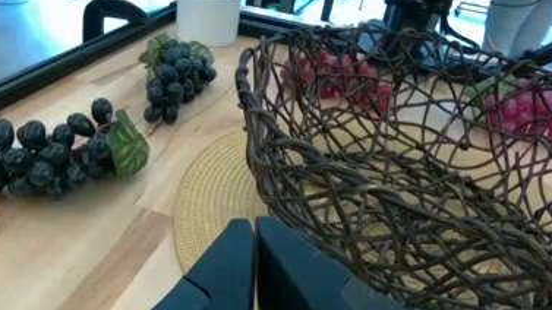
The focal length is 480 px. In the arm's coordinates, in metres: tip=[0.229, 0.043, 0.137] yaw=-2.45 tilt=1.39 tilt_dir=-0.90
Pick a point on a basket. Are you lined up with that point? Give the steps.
Basket: at (438, 183)
Spot straight below the gripper: below the image
Error right in the image ~ 0.214 m
Error up in the image ~ 0.271 m
Image right, in the arm's axes = (cos(yaw), sin(yaw)) = (cos(-2.45), sin(-2.45)) = (-0.770, -0.638)
Image up, in the arm's axes = (-sin(yaw), cos(yaw)) = (0.638, -0.770)
Move = error right * image right + error up * image up = 0.214 * (-0.770, -0.638) + 0.271 * (0.638, -0.770) = (0.008, -0.345) m
New position = tip + move = (0.229, 0.043) + (0.008, -0.345) = (0.237, -0.302) m
Distance to move = sqrt(0.008**2 + (-0.345)**2) = 0.345 m
Lined up (within 0.02 m)? 0.345 >= 0.02, so no
